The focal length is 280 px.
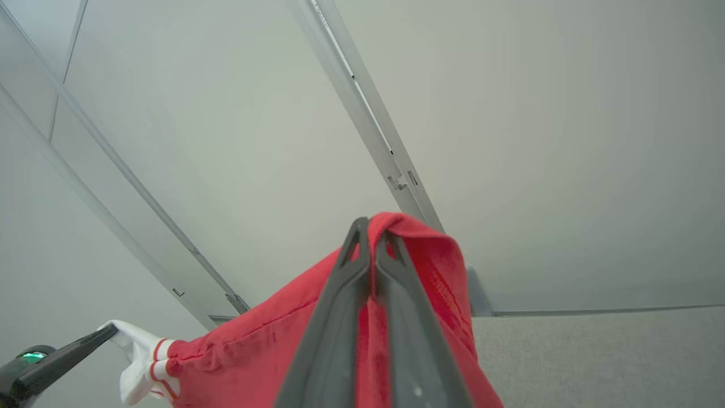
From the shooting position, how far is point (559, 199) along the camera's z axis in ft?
1.591

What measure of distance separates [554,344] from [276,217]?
749 mm

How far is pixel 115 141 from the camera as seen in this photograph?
1.043 metres

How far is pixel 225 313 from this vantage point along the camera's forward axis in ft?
4.428

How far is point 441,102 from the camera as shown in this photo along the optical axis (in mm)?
492

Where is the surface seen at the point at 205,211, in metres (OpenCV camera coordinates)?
(-0.571, 0.033, 1.016)

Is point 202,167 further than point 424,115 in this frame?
Yes

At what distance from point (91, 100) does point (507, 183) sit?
134.1 cm

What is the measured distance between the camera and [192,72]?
0.721 m

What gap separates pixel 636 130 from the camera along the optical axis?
0.391 m

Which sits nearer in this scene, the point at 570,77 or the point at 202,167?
the point at 570,77

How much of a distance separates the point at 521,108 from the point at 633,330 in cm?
32.9

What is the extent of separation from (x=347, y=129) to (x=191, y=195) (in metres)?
0.726

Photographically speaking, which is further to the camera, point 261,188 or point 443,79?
point 261,188

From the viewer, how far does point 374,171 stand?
63.0 cm

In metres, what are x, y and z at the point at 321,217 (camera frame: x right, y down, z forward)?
(-0.111, 0.042, 0.777)

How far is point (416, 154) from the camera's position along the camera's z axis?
564 mm
